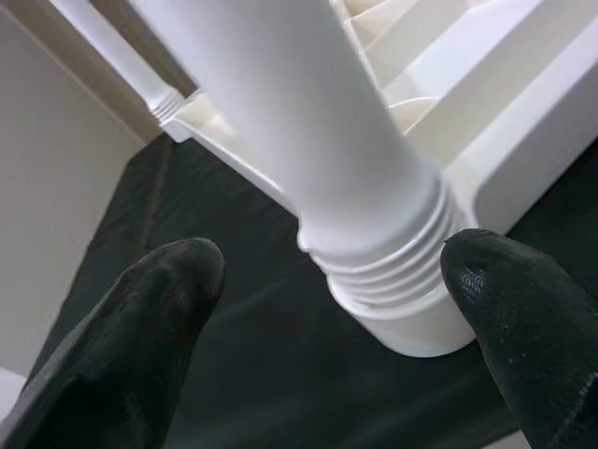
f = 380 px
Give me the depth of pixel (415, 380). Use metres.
0.154m.
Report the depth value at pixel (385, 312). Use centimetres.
13.0cm.
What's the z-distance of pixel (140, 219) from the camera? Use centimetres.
49.8cm.
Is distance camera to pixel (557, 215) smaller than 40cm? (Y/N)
Y.
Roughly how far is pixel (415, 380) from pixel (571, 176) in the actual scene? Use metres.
0.114m.
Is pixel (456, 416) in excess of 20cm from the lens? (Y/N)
N.
